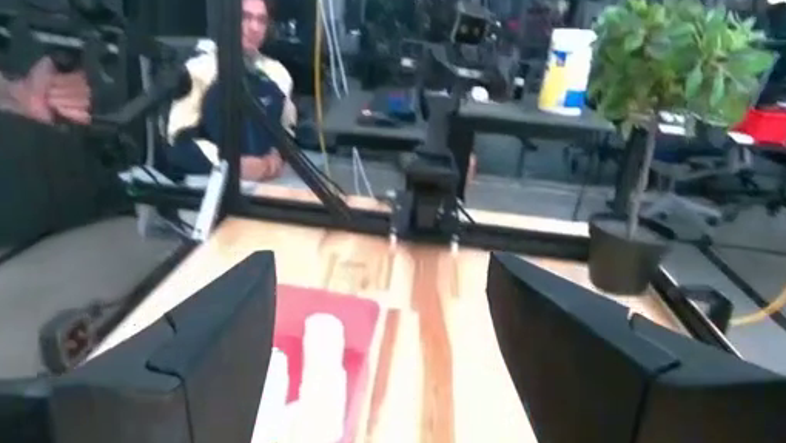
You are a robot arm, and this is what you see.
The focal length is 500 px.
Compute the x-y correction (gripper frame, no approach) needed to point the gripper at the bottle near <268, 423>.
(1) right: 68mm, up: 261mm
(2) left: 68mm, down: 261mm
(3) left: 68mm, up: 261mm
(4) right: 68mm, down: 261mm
2
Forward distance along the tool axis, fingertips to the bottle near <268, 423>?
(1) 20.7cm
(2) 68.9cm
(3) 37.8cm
1
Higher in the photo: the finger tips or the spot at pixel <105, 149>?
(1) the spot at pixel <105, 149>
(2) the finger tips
1
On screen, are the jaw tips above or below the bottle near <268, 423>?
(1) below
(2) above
2
